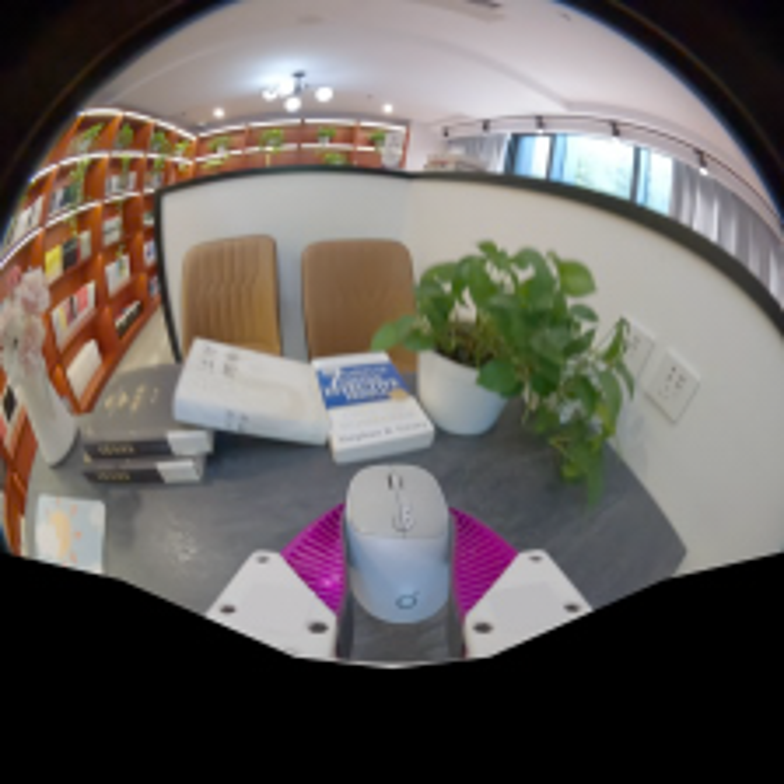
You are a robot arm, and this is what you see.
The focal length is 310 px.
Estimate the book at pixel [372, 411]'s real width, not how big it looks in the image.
Something like 4.9 inches.
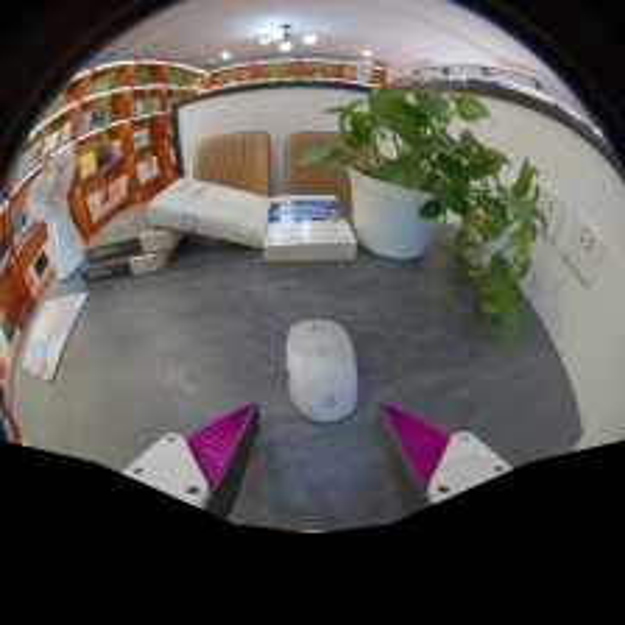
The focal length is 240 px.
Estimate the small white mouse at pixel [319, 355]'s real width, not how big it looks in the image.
Something like 2.3 inches.
